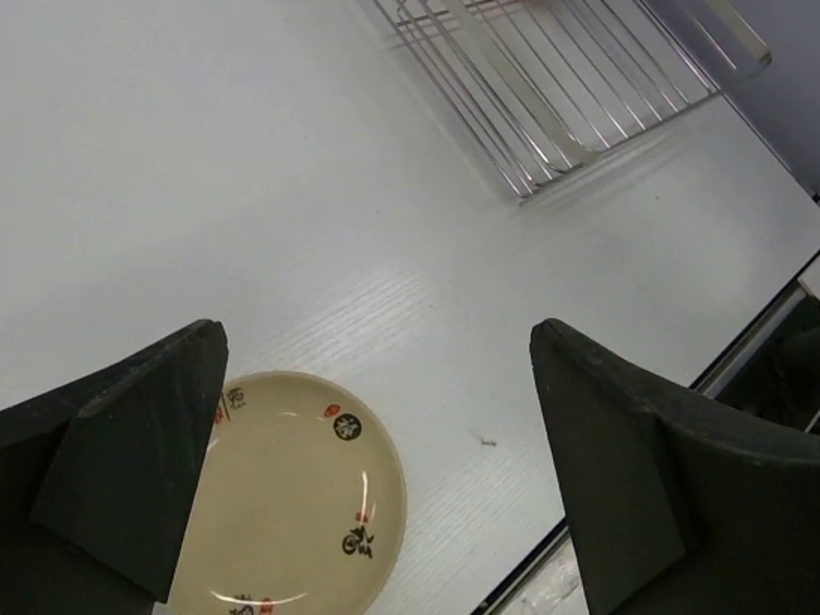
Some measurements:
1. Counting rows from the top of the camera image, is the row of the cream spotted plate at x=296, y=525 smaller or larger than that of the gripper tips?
Larger.
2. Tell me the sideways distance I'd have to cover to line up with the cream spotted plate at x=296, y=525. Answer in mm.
Left: 56 millimeters.
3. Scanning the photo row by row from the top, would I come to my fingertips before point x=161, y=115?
No.
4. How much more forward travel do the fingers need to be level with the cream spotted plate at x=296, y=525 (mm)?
15 millimeters.
